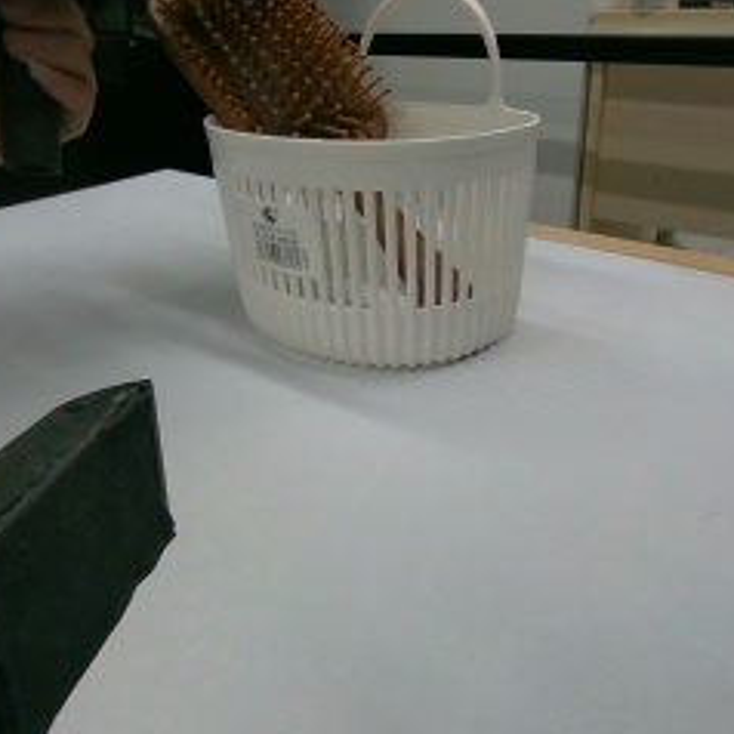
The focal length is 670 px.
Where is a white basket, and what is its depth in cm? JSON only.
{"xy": [424, 189], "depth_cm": 26.4}
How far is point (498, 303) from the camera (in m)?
0.311
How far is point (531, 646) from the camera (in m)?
0.174
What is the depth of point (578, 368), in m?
0.305
